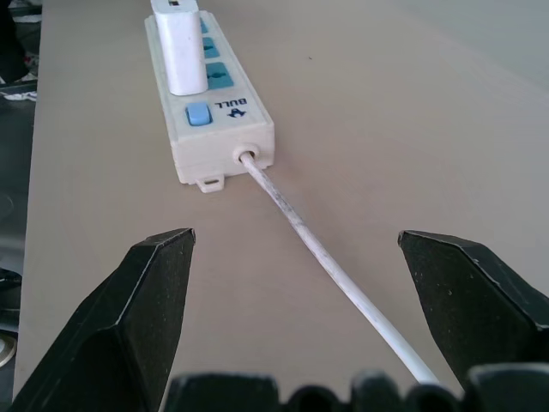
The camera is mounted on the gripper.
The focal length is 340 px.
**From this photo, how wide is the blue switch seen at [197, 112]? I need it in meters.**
Around 0.014 m across.

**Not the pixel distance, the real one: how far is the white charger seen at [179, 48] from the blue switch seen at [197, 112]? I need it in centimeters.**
Approximately 3.6 cm.

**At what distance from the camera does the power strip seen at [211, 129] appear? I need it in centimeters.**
The power strip seen at [211, 129] sits about 19.0 cm away.

